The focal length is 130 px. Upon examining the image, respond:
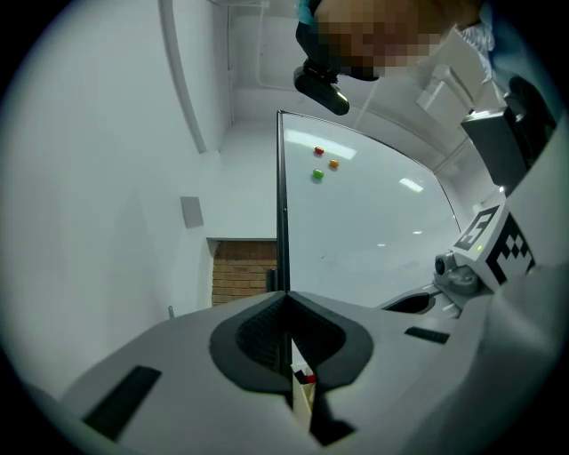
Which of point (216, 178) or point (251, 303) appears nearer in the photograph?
point (251, 303)

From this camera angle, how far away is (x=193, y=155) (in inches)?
33.90

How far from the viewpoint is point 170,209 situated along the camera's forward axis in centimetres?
66.5

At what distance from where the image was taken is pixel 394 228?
1.004ft

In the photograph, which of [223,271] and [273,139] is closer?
[223,271]

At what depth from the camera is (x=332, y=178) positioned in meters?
0.324

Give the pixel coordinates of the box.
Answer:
(304, 406)

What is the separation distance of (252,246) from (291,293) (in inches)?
39.36

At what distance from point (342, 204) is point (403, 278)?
24.2 centimetres

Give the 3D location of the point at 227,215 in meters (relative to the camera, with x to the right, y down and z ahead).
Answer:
(-0.449, -0.095, 0.993)

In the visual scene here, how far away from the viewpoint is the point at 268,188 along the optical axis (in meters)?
1.132

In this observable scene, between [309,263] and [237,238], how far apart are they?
82.2cm

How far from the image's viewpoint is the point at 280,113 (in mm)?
416

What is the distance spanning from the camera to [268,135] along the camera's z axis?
1411 millimetres

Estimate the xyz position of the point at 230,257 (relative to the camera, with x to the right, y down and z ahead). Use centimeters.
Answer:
(-42.6, 23.3, 99.9)

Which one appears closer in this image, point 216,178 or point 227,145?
point 216,178

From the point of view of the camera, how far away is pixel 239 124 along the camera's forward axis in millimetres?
1436

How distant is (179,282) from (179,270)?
0.247 ft
